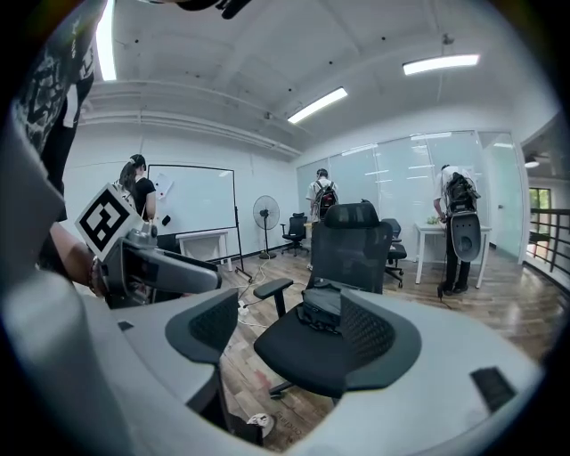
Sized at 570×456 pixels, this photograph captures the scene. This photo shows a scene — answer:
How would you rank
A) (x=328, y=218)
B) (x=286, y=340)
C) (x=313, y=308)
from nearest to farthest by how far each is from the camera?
(x=286, y=340) → (x=313, y=308) → (x=328, y=218)

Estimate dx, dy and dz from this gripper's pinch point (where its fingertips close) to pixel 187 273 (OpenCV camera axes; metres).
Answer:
(-0.091, -0.005, 0.006)

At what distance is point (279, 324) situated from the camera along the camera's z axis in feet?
1.89

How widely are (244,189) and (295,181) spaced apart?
5.711 ft

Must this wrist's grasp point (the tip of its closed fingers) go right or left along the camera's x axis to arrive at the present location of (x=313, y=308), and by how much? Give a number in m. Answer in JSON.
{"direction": "right", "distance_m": 0.149}

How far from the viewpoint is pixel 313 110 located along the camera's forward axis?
202.8cm

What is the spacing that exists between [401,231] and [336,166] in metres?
2.11

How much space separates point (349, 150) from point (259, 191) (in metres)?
2.48

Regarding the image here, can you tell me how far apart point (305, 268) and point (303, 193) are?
2356 mm

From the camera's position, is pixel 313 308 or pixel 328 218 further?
pixel 328 218

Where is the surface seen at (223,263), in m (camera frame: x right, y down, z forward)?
(-1.352, 0.832, 2.749)

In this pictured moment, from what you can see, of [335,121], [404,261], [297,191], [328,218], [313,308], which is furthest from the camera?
[297,191]

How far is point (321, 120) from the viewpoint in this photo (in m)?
3.11

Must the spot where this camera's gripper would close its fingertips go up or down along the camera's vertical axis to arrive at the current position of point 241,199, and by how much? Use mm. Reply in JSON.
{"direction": "up", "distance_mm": 694}

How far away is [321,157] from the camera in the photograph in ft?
10.94

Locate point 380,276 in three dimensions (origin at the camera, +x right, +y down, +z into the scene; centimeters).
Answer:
(54.2, 28.9, 63.7)

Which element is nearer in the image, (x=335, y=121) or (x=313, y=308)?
(x=313, y=308)

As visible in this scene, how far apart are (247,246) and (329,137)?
3.56 m

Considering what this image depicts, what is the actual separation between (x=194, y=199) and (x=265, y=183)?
217.2cm

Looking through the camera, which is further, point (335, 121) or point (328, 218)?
point (335, 121)

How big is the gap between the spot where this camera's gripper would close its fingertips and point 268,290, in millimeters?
535

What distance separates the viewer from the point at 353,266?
75.2 cm

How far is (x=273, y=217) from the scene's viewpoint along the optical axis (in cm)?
311.4

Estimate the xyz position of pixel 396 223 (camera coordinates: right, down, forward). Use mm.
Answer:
(2239, -50, 2227)

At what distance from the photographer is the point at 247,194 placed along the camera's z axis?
125.50 inches

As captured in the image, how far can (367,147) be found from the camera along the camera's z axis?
2463 millimetres

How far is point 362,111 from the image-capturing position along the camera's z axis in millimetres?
2309
